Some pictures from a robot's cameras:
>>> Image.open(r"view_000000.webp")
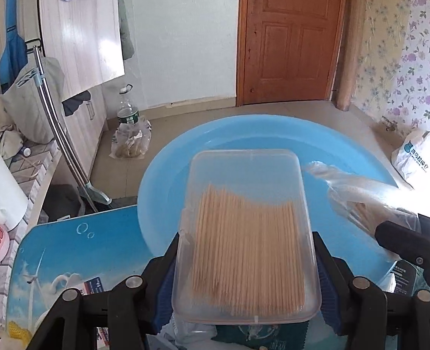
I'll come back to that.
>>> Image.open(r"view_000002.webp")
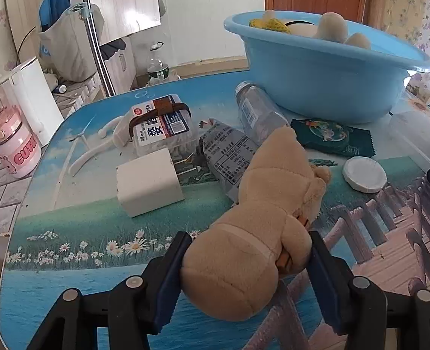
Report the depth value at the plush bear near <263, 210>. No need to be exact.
I'd say 0.10 m.
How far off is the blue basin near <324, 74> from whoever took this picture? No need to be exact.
The depth is 0.17 m.
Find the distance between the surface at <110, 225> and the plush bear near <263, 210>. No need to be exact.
Around 0.12 m, point to point.
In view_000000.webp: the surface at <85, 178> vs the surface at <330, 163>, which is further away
It's the surface at <85, 178>.
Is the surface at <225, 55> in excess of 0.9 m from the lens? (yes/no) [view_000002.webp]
Yes.
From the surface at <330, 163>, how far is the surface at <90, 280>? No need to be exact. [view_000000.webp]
roughly 0.31 m
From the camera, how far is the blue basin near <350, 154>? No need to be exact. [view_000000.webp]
The blue basin near <350, 154> sits about 0.25 m away.
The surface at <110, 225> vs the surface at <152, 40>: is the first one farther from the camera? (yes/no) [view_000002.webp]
No.
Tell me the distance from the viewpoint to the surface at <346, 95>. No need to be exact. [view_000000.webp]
It's roughly 1.64 m from the lens.
